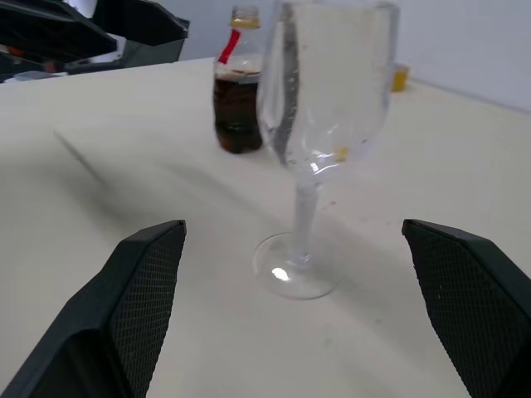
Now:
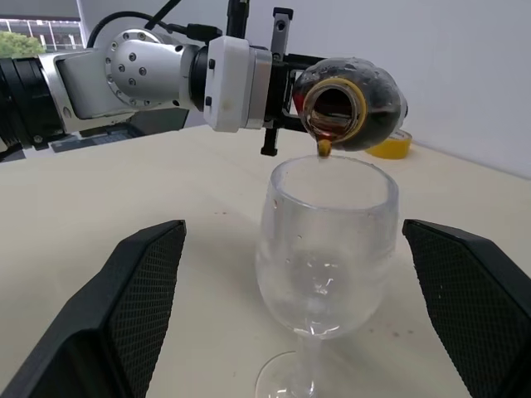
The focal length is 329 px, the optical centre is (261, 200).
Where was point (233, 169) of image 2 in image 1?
hidden
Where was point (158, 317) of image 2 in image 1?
on the gripper
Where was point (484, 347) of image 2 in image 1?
on the gripper
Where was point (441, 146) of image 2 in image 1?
[440, 82]
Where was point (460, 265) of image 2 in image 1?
on the gripper
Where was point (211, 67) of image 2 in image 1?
out of view
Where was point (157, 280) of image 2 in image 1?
on the gripper
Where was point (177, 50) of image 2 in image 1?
out of view
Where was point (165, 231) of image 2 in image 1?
on the gripper
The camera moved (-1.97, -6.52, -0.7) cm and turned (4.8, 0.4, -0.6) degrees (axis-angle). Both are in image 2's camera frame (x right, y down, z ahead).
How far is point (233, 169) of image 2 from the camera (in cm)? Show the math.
Match in image 1: hidden, so can't triangulate
Depth ≈ 55.6 cm
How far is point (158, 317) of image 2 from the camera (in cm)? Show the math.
Match in image 1: it moves with the camera, so can't triangulate
Depth ≈ 7.8 cm
